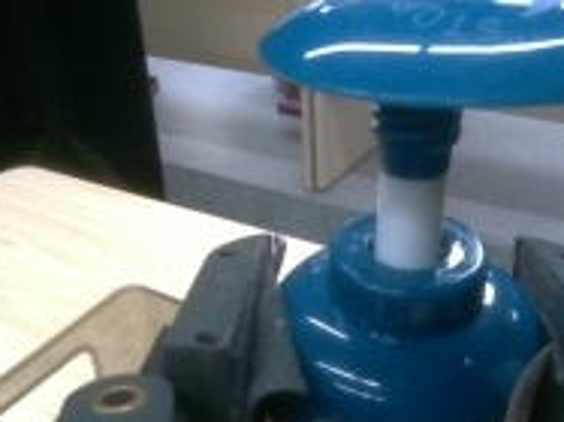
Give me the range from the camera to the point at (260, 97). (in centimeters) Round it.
282 cm
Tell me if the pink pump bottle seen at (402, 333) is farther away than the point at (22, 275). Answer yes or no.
no
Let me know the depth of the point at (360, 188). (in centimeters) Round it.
206 cm
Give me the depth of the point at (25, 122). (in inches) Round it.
61 in
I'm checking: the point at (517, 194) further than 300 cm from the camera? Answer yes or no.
no
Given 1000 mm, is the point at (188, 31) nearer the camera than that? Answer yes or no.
no
